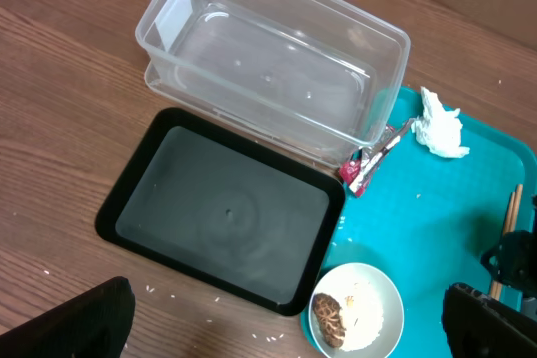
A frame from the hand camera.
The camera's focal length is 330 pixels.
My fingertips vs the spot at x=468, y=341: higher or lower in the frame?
In the frame, the fingertips appear higher than the spot at x=468, y=341.
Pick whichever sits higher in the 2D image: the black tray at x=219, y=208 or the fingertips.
In the 2D image, the black tray at x=219, y=208 appears higher than the fingertips.
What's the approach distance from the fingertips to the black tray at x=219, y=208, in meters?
The forward offset of the black tray at x=219, y=208 from the gripper's fingertips along the gripper's pointing direction is 0.300 m.
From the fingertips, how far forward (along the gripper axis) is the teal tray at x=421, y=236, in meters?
In the pointing direction, the distance still to close between the jaws and the teal tray at x=421, y=236 is 0.322 m.
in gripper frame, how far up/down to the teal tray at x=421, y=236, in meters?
The up/down offset of the teal tray at x=421, y=236 from the tool axis, in gripper coordinates, is 0.210 m down.
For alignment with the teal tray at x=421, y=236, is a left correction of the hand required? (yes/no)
No
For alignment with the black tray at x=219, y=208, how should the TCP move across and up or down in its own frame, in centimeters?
To line the gripper up with the black tray at x=219, y=208 in its own frame, it should move 9.3 cm to the left and 15.0 cm down.
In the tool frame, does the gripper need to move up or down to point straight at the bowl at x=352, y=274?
In the gripper's own frame, pointing straight at the bowl at x=352, y=274 requires the gripper to move down.
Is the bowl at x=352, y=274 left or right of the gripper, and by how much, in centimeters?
With respect to the gripper tips, the lateral displacement of the bowl at x=352, y=274 is 8.4 cm to the right.
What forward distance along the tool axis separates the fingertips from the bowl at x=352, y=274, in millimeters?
Along the gripper's pointing direction, the bowl at x=352, y=274 lies ahead of the fingertips by 266 mm.
